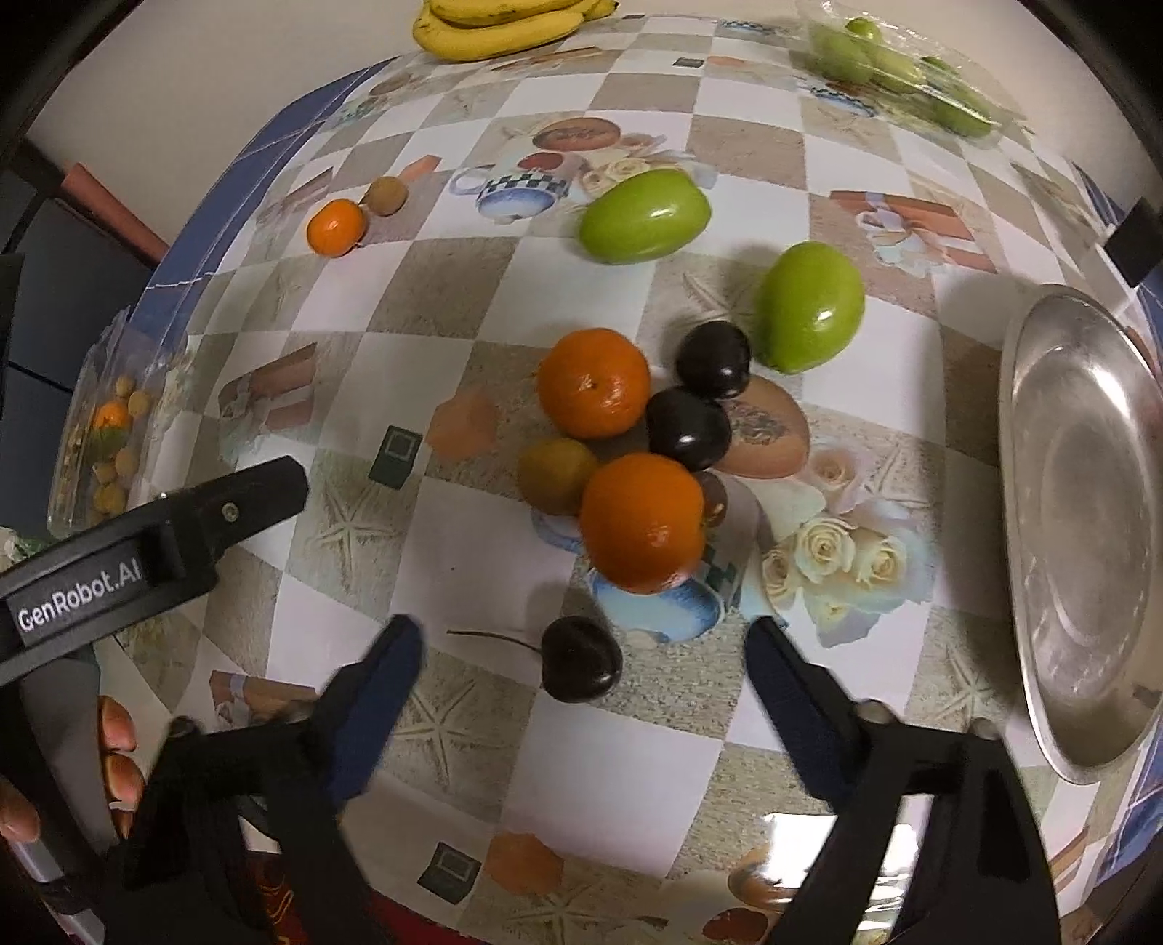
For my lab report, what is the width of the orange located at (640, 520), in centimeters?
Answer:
3.4cm
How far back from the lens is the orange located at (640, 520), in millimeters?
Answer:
117mm
